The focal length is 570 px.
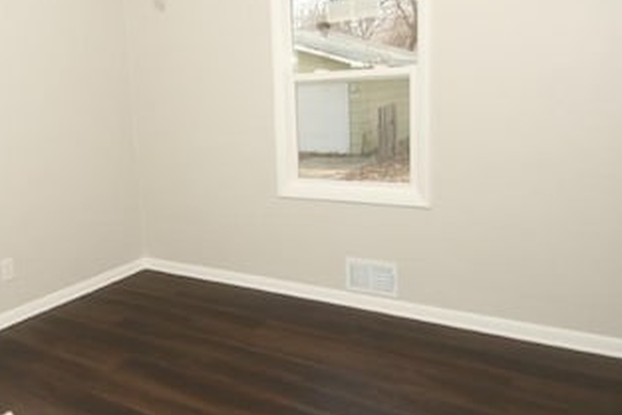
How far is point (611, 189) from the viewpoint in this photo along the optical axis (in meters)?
2.95

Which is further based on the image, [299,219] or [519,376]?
[299,219]

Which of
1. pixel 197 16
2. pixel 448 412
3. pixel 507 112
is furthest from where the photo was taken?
pixel 197 16

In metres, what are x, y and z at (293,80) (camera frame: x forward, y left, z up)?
(3.60, 0.14, 0.81)

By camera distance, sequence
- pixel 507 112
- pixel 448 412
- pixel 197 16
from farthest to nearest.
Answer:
pixel 197 16 → pixel 507 112 → pixel 448 412

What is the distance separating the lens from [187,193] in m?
4.06

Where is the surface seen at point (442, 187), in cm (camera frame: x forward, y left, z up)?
(329, -68, 12)

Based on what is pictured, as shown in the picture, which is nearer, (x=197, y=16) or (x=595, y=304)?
(x=595, y=304)

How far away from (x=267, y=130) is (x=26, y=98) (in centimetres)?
156

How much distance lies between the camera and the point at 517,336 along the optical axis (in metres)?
3.29

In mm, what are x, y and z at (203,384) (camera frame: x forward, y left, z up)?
(2716, 530, -840)

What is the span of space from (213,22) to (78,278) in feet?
6.56

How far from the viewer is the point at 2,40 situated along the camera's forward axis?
10.2 ft

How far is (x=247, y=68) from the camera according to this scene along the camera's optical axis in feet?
12.0

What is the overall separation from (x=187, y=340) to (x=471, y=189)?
1746 mm

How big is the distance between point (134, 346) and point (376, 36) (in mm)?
2241

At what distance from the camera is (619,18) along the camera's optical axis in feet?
9.14

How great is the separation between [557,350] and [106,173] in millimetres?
2943

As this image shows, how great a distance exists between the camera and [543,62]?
2950 mm

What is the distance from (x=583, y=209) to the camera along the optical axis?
3023 mm

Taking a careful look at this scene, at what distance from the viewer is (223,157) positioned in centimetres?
388

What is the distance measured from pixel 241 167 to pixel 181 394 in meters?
1.67

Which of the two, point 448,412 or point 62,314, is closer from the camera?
point 448,412
